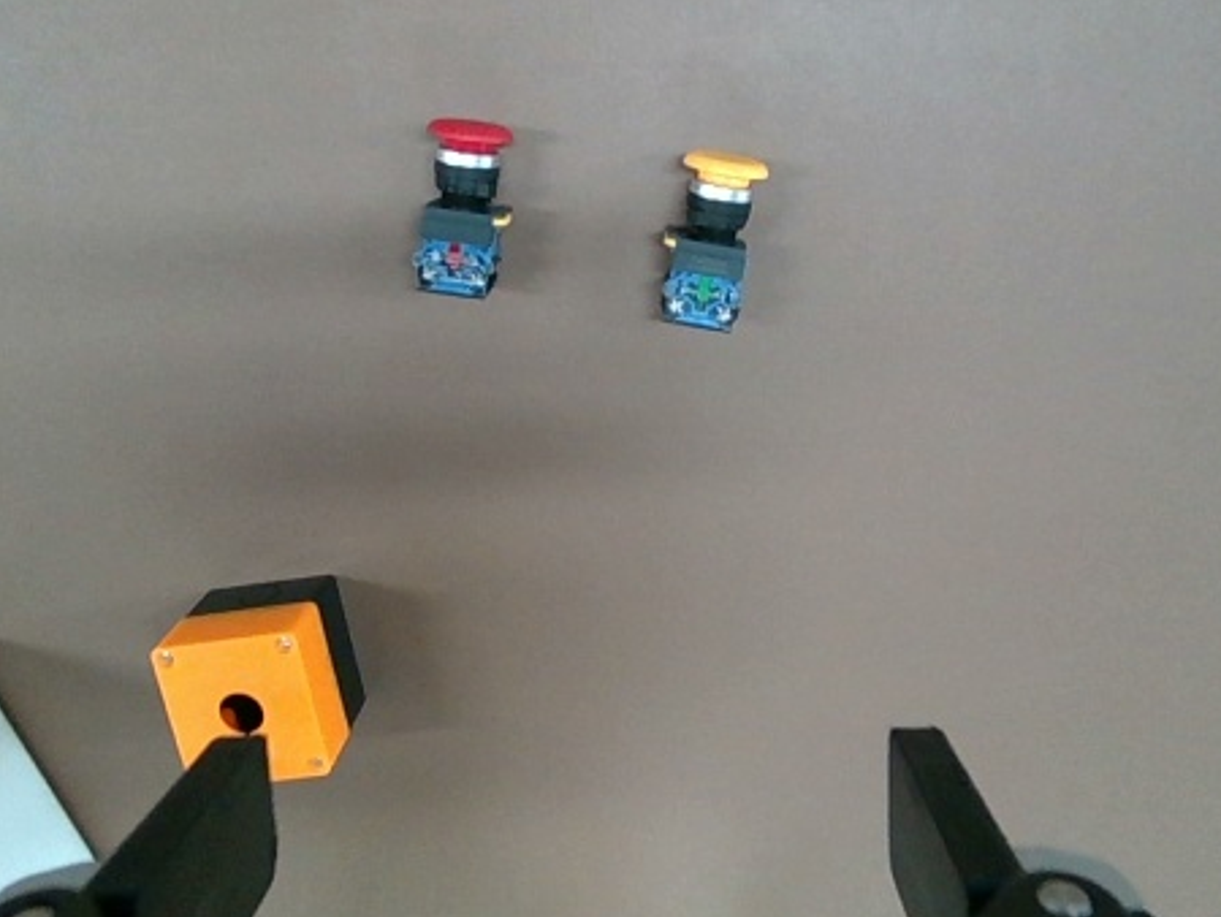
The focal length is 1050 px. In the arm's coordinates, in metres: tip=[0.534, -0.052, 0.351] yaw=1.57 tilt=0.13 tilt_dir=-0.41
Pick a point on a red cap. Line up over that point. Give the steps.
Red cap: at (465, 134)
Where the gripper would land: (656, 322)
Error right in the picture: about -0.082 m
Error up in the picture: about 0.090 m
Picture right, in the arm's axes = (cos(yaw), sin(yaw)) = (cos(1.57), sin(1.57)) = (0.001, 1.000)
Picture up, in the arm's axes = (-sin(yaw), cos(yaw)) = (-1.000, 0.001)
Move = error right * picture right + error up * picture up = -0.082 * (0.001, 1.000) + 0.090 * (-1.000, 0.001) = (-0.090, -0.082) m
Target = tip + move = (0.534, -0.052) + (-0.090, -0.082) = (0.444, -0.134) m
Length of the move = sqrt((-0.090)^2 + (-0.082)^2) = 0.122 m
Lined up before the move (within 0.02 m)? 0.122 >= 0.02, so no
